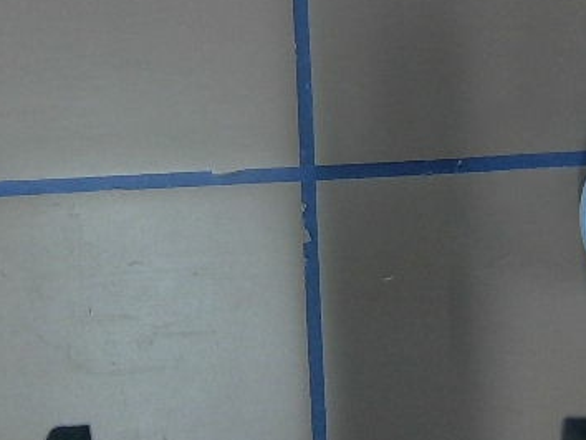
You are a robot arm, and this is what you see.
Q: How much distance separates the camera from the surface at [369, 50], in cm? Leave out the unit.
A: 49.5
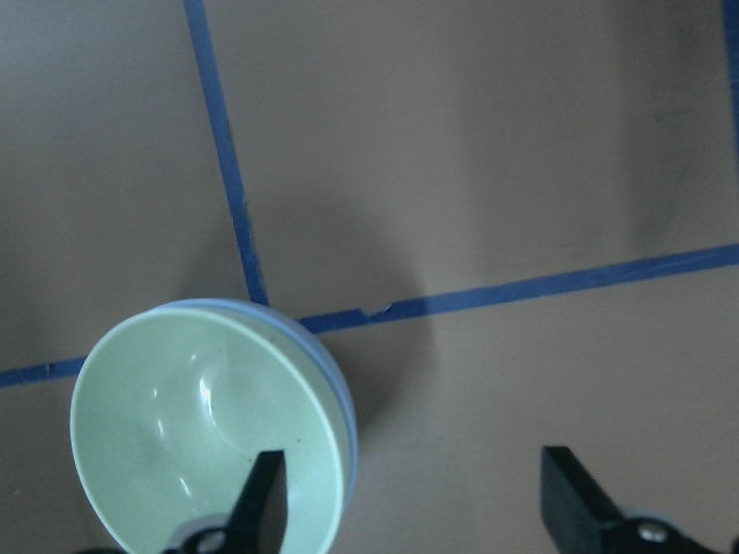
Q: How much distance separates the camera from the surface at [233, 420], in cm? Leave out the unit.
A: 29.1
